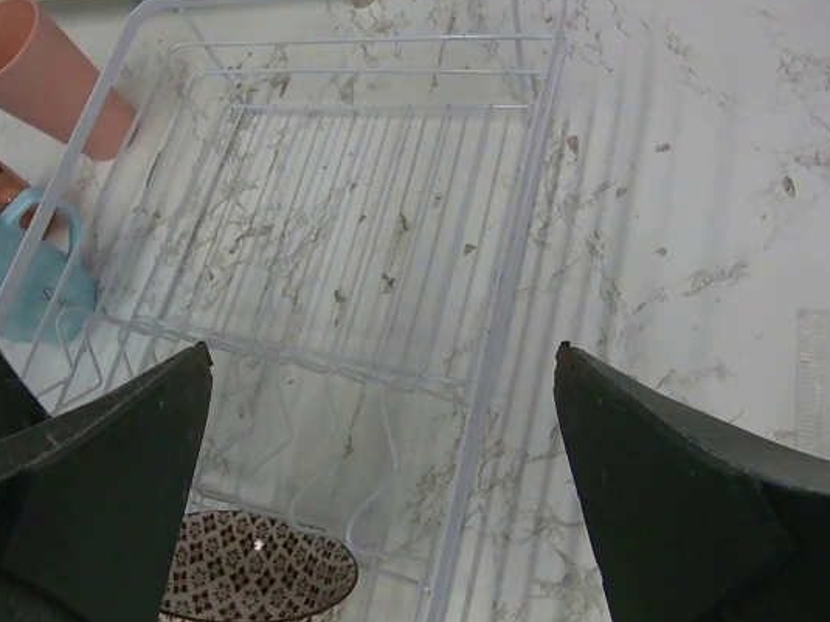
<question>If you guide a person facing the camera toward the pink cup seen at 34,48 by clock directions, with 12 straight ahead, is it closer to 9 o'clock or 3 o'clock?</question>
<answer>3 o'clock</answer>
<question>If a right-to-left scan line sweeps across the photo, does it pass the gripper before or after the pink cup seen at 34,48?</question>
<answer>before</answer>
